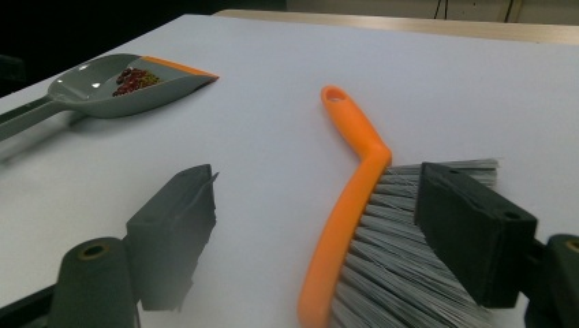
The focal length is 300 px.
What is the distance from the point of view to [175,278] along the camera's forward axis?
6.8cm

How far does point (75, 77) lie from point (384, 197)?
44.8 cm

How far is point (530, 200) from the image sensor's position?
0.166 meters

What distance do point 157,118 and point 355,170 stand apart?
0.716 ft

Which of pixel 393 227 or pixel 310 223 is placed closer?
pixel 393 227

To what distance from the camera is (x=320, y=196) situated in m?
0.193

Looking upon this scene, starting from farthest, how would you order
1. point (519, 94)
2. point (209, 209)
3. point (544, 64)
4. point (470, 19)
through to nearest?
point (470, 19), point (544, 64), point (519, 94), point (209, 209)

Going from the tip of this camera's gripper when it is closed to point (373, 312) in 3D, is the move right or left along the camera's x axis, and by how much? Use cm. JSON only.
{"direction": "right", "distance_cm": 2.5}

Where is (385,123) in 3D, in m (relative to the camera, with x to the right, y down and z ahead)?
(0.077, -0.032, 0.237)

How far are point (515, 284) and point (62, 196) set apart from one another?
297 mm

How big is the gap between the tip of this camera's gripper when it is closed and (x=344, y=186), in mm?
88

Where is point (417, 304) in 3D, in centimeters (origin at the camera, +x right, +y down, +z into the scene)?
(5.0, 5.5, 11.4)

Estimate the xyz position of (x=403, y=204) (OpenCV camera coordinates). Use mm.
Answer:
(64, 23, 167)

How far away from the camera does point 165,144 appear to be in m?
0.271

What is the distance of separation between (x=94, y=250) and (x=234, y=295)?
10.5cm

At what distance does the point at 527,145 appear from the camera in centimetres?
19.5

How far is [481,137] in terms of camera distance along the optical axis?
0.682 ft

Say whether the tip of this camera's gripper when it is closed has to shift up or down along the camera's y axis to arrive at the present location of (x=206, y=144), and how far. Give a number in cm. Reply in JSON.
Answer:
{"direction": "up", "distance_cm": 2.3}

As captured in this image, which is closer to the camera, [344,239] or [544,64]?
[344,239]

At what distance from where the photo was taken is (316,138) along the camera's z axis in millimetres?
238

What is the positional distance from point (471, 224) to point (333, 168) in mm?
140

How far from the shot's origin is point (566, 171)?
175 mm

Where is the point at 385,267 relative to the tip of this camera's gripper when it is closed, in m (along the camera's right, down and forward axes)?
(0.035, 0.041, 0.023)

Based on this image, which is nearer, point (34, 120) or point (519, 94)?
point (519, 94)

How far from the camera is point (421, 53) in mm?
310

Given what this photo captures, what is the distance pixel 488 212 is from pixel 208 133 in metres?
0.240

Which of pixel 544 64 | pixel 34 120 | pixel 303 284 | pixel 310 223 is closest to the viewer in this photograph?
pixel 303 284
